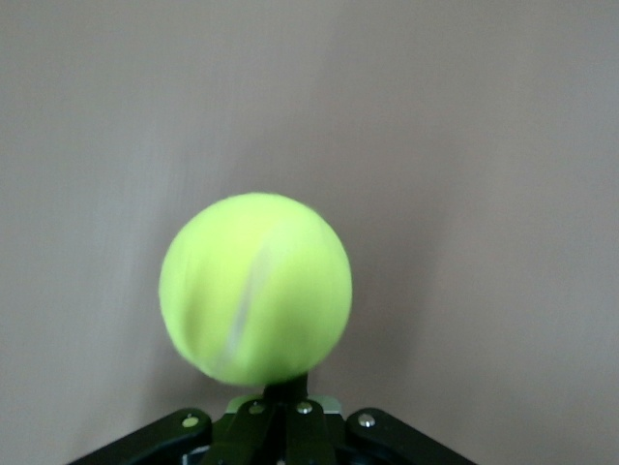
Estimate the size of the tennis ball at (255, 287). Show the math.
True size ≈ 6.5 cm
Opposite edges: (255, 193), (255, 385)
Size in pixels = 385 - 193 = 192 px
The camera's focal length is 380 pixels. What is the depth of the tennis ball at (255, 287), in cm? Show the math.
Depth = focal length × true size / size in pixels = 380 × 6.5 / 192 = 12.9 cm
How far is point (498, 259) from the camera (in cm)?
17.5
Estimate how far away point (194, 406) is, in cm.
14.8
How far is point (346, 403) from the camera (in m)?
0.159
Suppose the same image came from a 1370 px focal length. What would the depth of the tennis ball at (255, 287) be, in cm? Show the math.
Depth = focal length × true size / size in pixels = 1370 × 6.5 / 192 = 46.4 cm
